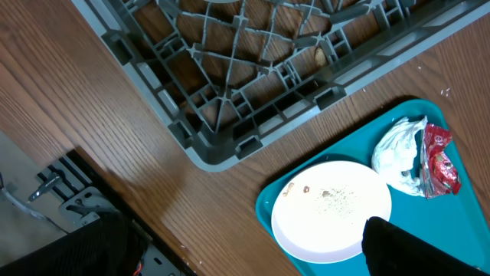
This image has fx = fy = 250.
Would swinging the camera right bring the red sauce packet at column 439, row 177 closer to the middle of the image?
yes
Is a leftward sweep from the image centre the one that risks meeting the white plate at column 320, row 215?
no
